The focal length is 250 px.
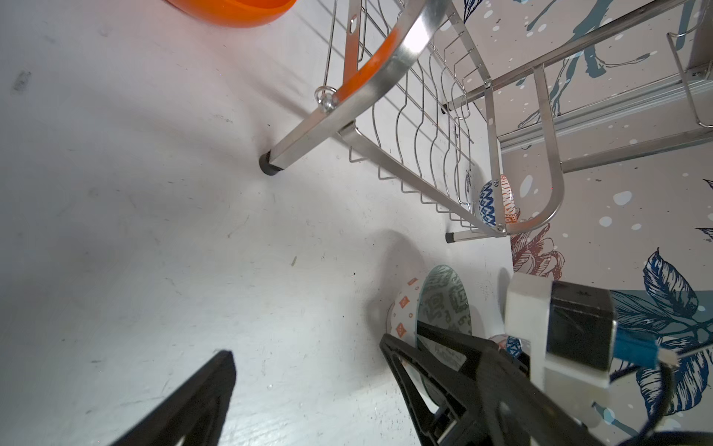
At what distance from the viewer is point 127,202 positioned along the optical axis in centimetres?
13.0

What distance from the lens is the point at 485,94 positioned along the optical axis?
0.403 meters

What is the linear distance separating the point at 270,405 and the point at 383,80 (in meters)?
0.196

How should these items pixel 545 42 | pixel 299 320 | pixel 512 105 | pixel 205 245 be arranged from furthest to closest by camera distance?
pixel 512 105 → pixel 545 42 → pixel 299 320 → pixel 205 245

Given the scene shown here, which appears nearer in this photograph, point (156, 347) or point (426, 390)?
point (156, 347)

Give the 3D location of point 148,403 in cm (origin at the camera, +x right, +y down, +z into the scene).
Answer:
(-10.3, 8.7, 12.5)

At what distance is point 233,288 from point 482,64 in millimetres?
436

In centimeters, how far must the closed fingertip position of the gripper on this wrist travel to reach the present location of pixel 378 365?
17.6

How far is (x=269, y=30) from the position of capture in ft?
0.688

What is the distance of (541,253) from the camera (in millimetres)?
695

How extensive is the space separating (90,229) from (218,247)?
0.187 ft

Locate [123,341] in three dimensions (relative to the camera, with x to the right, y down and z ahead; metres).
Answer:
(-0.113, 0.056, 0.122)

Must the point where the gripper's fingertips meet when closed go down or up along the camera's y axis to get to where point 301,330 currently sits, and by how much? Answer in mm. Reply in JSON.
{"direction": "down", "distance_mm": 30}

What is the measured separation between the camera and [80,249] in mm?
116

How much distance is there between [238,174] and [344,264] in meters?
0.115

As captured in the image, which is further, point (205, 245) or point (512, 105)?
point (512, 105)

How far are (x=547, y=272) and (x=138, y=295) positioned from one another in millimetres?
841

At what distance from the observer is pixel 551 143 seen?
325 millimetres

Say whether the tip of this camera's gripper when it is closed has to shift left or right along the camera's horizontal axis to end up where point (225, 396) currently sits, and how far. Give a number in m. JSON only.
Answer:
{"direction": "left", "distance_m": 0.045}

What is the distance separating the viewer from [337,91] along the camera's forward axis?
12.8 cm

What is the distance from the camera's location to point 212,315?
0.495ft

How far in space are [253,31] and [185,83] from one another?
3.00 inches

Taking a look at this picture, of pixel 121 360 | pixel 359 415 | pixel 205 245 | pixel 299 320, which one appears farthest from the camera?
pixel 359 415

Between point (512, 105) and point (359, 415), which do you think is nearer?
point (359, 415)

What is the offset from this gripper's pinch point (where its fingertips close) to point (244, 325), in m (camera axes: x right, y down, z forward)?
(-0.071, 0.015, 0.069)

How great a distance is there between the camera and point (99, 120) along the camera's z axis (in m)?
0.127

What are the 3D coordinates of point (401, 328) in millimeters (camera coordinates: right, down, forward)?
(41, 91, 220)
